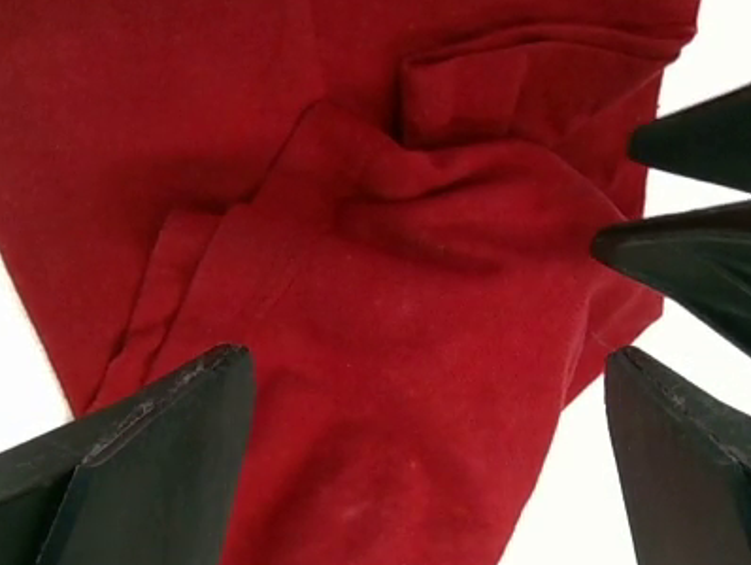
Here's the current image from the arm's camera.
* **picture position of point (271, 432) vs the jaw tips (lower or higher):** Lower.
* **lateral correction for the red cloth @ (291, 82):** Left.
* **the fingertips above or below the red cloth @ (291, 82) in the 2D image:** Below.
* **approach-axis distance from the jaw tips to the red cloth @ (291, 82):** 0.097m.
